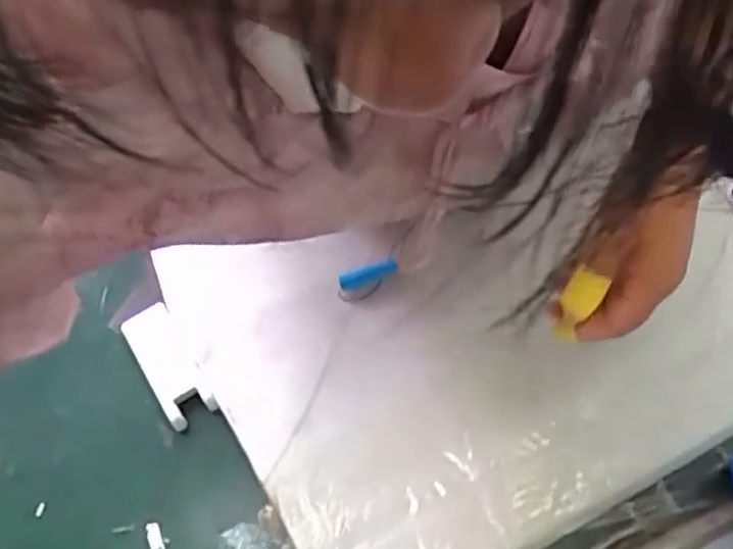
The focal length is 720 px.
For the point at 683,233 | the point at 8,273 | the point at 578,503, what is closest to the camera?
the point at 8,273

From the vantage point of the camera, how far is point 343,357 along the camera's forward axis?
0.572 metres

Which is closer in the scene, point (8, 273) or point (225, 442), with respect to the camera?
point (8, 273)

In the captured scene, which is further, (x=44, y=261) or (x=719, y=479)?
(x=719, y=479)

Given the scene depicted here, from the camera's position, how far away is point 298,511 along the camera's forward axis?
521 millimetres

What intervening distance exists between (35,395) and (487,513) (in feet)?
1.211

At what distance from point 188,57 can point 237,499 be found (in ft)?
1.206

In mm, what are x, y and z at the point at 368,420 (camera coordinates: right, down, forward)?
(1, 113, 553)

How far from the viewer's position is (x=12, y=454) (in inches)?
22.25

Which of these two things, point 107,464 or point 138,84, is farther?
point 107,464

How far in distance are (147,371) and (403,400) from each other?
205 millimetres

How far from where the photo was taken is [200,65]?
10.94 inches

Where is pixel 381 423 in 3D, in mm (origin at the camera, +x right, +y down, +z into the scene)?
(11, 115, 554)

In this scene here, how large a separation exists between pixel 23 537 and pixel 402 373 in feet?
1.007

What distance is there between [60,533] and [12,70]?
1.363ft

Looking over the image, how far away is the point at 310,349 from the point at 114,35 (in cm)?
34.9

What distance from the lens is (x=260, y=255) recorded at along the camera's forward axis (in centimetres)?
59.8

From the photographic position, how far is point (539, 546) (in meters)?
0.509

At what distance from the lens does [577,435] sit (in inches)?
21.53

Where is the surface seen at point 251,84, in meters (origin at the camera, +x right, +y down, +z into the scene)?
(-0.047, -0.077, 0.292)

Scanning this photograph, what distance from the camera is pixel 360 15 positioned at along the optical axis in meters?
0.415

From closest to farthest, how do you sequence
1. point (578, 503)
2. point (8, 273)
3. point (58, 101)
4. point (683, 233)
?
point (58, 101)
point (8, 273)
point (683, 233)
point (578, 503)

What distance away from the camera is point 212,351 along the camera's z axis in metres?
0.577
